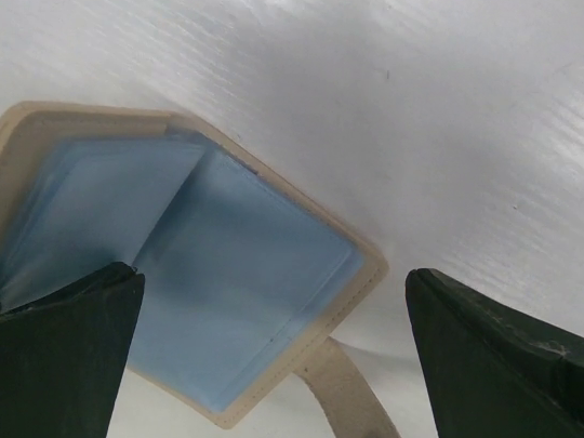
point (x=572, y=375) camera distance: 6.8 centimetres
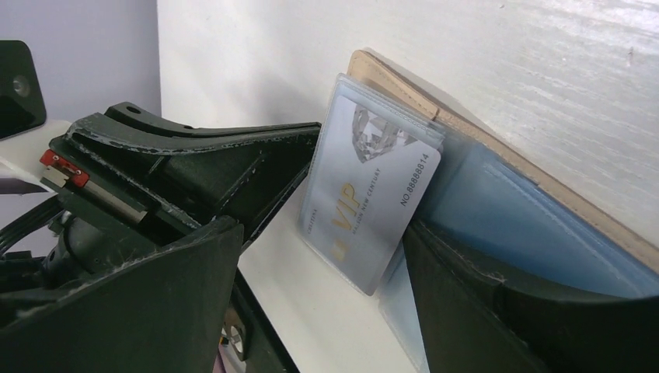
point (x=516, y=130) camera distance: 11.3 centimetres
